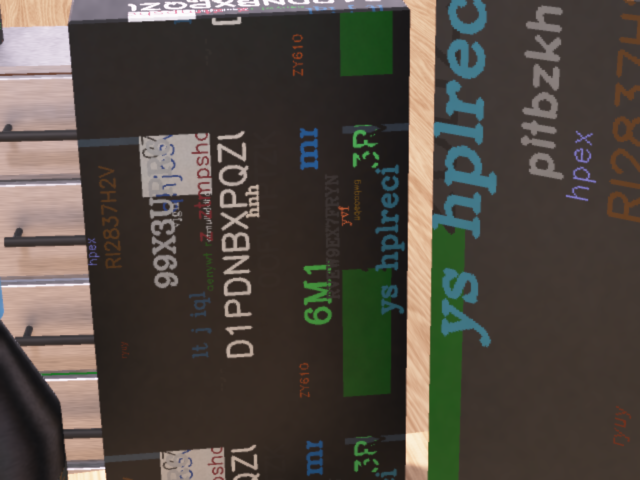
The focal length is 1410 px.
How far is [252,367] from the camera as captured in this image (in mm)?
436

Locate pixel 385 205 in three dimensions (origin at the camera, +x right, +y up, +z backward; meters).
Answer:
(0.020, 0.010, -0.421)

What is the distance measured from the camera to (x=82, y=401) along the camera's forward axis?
1.568 m

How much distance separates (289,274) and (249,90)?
0.059 meters

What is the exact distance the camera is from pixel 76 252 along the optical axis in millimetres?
1499

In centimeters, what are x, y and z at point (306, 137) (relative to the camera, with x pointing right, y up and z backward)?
(-0.4, 3.0, -41.0)

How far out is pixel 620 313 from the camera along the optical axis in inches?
12.67

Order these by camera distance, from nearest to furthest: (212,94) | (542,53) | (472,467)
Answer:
(542,53), (472,467), (212,94)

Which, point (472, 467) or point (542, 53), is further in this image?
point (472, 467)

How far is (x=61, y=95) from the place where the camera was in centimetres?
143.3

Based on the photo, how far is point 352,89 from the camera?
1.332ft

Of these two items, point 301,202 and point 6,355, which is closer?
point 6,355

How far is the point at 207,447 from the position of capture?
0.445 m

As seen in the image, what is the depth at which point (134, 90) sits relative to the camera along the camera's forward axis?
15.69 inches

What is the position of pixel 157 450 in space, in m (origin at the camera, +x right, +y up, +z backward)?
(-0.051, -0.066, -0.443)

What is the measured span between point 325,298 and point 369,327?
17 mm

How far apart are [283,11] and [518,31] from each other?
0.333ft

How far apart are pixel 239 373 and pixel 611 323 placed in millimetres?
147

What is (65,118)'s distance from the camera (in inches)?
56.80

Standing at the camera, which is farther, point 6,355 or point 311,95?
point 311,95

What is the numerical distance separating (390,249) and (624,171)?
0.127 meters

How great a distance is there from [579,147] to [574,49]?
22 millimetres

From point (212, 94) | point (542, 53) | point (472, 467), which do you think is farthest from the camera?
point (212, 94)
